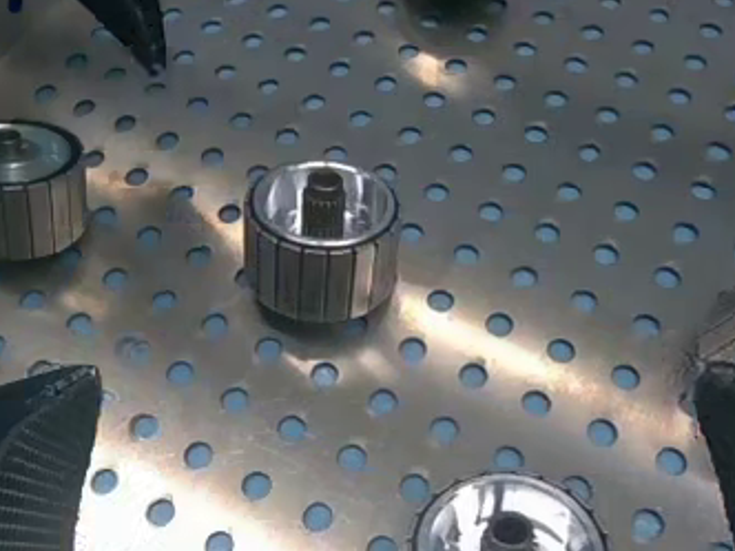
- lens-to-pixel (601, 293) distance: 23.9 cm.
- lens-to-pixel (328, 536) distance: 19.8 cm.
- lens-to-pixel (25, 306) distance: 22.9 cm.
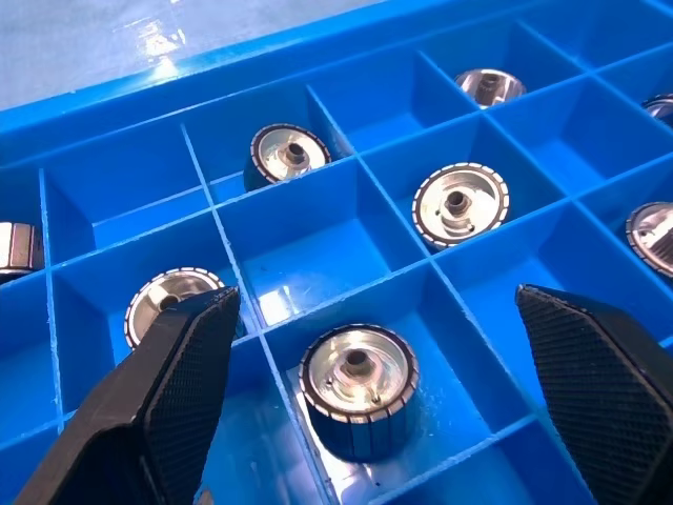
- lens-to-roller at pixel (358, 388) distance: 12.9 cm.
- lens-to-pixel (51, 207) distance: 15.5 cm.
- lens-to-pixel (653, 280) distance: 13.6 cm.
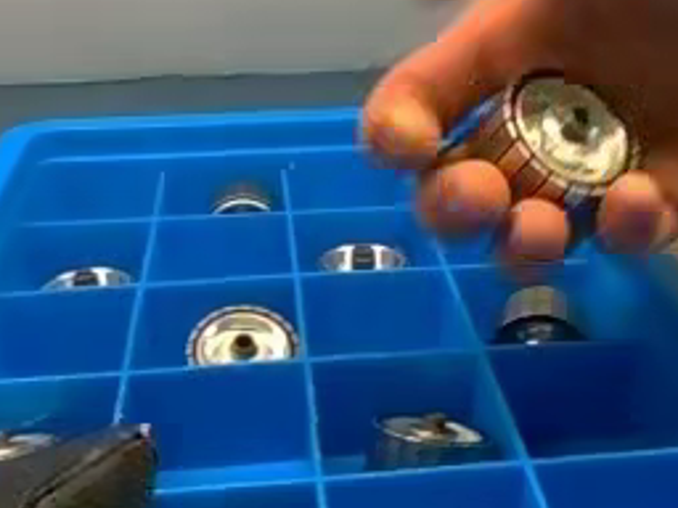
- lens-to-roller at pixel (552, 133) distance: 25.4 cm.
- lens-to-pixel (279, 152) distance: 42.1 cm.
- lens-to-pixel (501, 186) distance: 25.0 cm.
